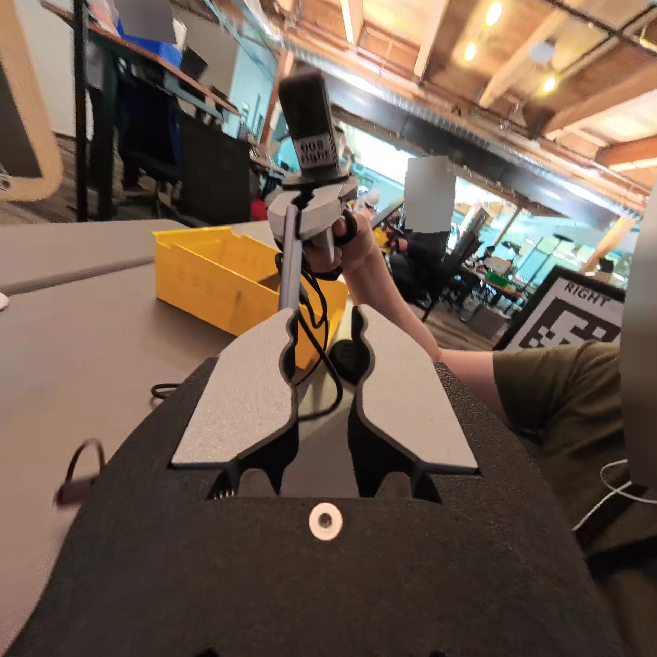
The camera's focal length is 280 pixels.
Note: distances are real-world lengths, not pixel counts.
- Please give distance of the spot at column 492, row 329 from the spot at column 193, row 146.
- 4.29 m or so.
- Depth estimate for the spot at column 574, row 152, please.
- The camera is 4.78 m from the spot at column 574, row 152.
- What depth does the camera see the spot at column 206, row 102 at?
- Approximately 2.30 m.
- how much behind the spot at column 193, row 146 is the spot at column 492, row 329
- About 2.89 m.
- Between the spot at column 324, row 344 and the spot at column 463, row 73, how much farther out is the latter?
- Looks like 4.21 m.
